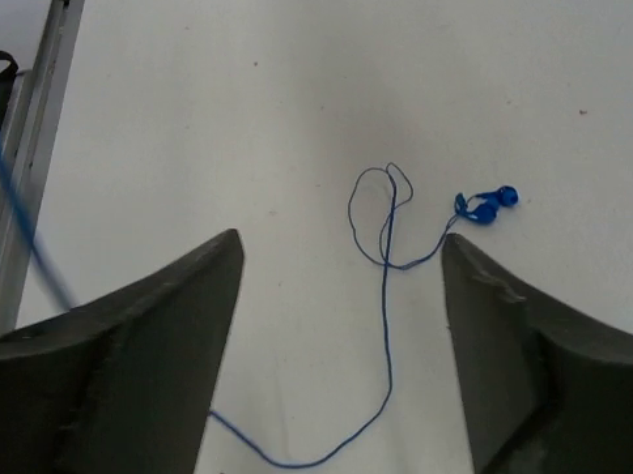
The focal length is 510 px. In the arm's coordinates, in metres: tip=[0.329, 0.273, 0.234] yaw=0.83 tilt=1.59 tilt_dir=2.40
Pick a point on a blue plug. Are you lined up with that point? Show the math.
Blue plug: at (487, 204)
Going straight down, the gripper lands at: (370, 438)
Offset right in the image ≈ 0.093 m
Offset up in the image ≈ 0.164 m
Image right, in the arm's axes = (cos(yaw), sin(yaw)) = (cos(0.83), sin(0.83)) = (0.675, 0.738)
Image up, in the arm's axes = (-sin(yaw), cos(yaw)) = (-0.738, 0.675)
Move = offset right * image right + offset up * image up = 0.093 * (0.675, 0.738) + 0.164 * (-0.738, 0.675) = (-0.058, 0.179) m
Goal = tip + move = (0.329, 0.273) + (-0.058, 0.179) = (0.271, 0.452) m
Length of the move = sqrt((-0.058)^2 + 0.179^2) = 0.188 m
Lined up (within 0.02 m)? 0.188 >= 0.02, so no
